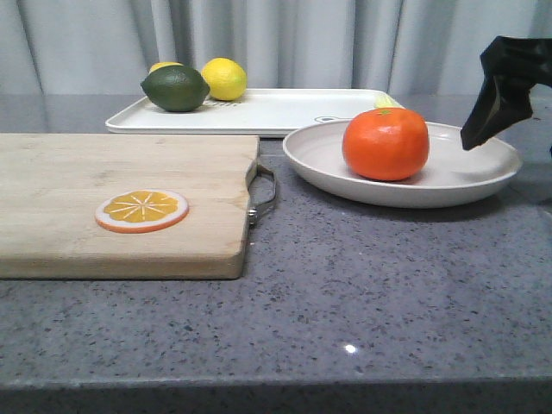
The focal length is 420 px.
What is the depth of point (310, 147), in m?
0.430
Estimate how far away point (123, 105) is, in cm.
75.9
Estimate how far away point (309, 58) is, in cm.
75.6
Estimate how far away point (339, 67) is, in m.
0.738
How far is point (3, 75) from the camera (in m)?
0.732
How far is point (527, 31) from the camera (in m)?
0.731
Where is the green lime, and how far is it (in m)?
(172, 88), 0.574 m
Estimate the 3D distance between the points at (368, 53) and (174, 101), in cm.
37.0
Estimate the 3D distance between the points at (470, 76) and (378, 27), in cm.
20.5
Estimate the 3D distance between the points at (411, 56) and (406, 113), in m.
0.459
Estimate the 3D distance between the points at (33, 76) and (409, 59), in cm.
65.5
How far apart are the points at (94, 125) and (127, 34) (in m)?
0.177
